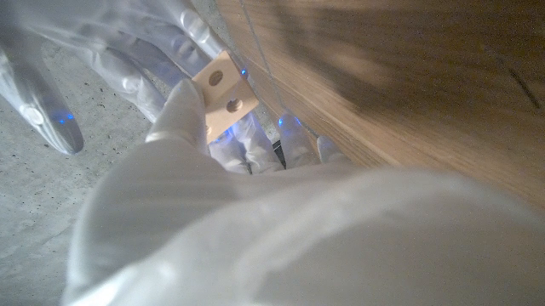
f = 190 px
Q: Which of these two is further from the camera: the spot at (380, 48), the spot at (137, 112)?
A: the spot at (137, 112)
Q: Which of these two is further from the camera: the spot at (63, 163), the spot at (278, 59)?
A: the spot at (63, 163)
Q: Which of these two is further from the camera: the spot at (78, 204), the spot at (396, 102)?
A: the spot at (78, 204)
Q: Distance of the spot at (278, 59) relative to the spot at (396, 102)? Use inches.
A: 8.9 inches
